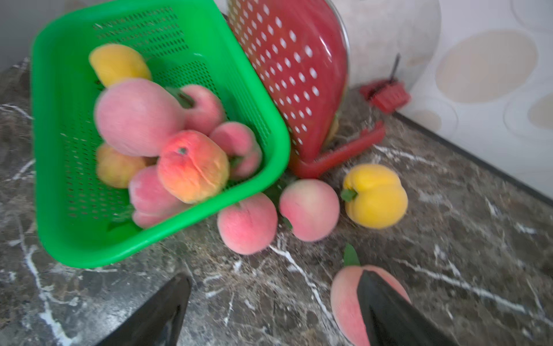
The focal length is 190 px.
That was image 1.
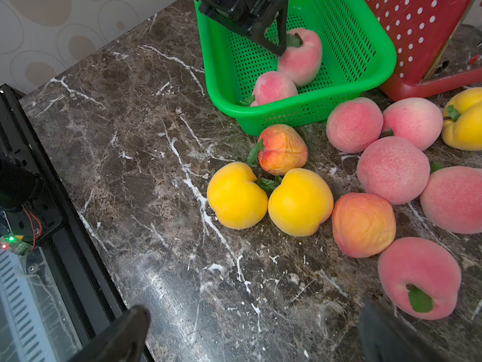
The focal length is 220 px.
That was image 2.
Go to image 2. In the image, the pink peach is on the right.
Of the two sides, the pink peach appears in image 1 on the left.
